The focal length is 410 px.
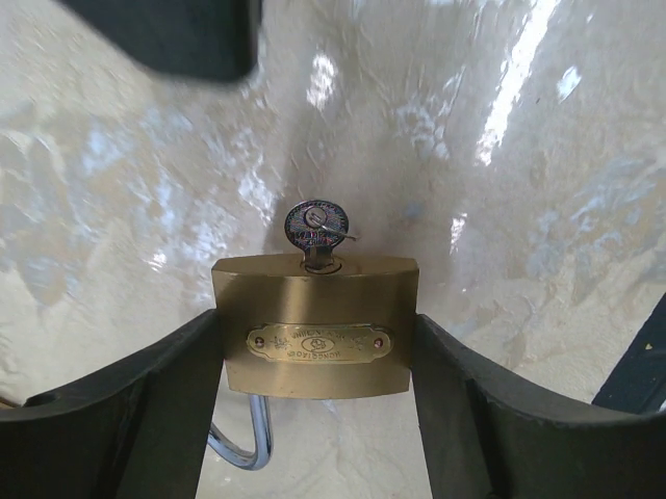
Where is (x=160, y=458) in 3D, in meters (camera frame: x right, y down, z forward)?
(-0.039, 0.045, 0.088)

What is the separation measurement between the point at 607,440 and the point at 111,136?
7.31 inches

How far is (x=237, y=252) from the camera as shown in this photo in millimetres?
178

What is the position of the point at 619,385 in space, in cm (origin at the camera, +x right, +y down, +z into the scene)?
(12.6, 6.0, 18.1)

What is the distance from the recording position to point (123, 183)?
172 mm

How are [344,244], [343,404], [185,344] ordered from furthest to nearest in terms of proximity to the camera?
[343,404] → [344,244] → [185,344]

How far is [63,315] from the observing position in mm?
203

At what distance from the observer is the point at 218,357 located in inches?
5.14

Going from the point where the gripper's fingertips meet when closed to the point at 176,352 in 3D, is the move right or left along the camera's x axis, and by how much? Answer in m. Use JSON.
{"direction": "left", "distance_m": 0.032}

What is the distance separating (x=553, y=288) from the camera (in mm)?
167

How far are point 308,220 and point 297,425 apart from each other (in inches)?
5.25

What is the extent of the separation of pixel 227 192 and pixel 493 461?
0.451 feet

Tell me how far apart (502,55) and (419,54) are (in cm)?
2.8

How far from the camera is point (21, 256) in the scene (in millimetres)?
193

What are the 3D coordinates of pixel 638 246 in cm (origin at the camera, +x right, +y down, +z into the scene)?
(11.7, -0.2, 15.7)

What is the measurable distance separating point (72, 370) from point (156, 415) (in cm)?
17.0

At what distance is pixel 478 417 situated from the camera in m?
0.076

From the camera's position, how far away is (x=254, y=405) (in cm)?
16.8

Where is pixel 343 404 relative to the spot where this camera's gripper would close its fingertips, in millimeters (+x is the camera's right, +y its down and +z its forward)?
(10, 52, 54)

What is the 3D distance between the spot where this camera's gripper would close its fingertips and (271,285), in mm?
30

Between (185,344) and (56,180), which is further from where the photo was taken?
(56,180)

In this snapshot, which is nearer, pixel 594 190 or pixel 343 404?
pixel 594 190

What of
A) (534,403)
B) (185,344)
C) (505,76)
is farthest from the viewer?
(505,76)

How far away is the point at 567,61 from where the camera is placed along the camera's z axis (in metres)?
0.136

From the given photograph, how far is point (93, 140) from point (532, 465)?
0.187 m

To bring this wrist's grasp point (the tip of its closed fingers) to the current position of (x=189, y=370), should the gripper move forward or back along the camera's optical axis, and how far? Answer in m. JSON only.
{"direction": "back", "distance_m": 0.043}

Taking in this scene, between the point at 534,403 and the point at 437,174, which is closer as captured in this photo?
the point at 534,403
